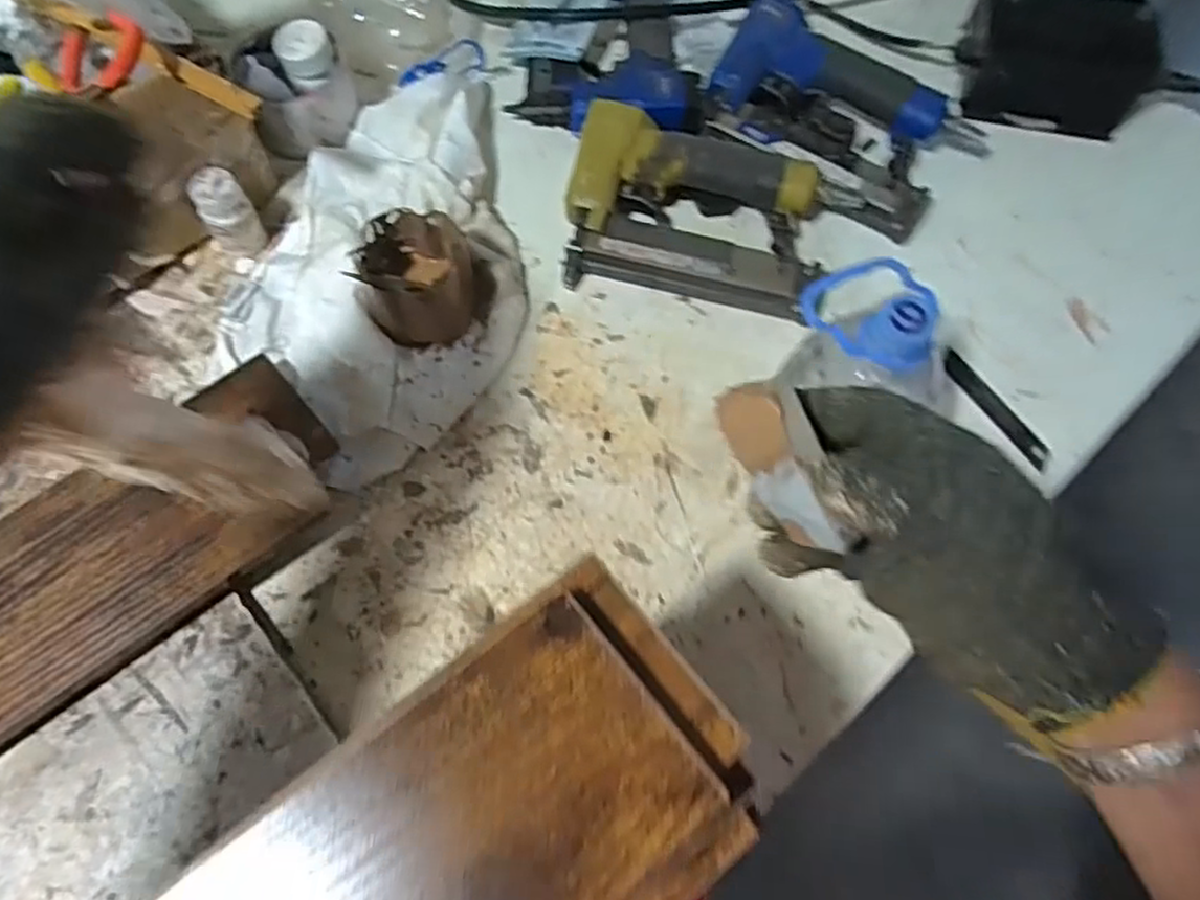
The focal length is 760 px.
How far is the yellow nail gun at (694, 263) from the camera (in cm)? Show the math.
Opposite edges: (571, 171), (821, 209)
Actual size ≈ 18.1 cm
Size in the image = √((821 - 571)² + (209 - 171)²) = 253 px
Depth = focal length × actual size / size in the image = 760 × 18.1 / 253 = 54.4 cm
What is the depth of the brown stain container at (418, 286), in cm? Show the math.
Opposite edges: (410, 210), (410, 346)
Actual size ≈ 9.1 cm
Size in the image = 346 - 210 = 136 px
Depth = focal length × actual size / size in the image = 760 × 9.1 / 136 = 50.9 cm
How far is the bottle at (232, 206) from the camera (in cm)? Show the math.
Opposite edges: (198, 170), (255, 257)
Actual size ≈ 7.3 cm
Size in the image = √((255 - 198)² + (257 - 170)²) = 104 px
Depth = focal length × actual size / size in the image = 760 × 7.3 / 104 = 53.3 cm
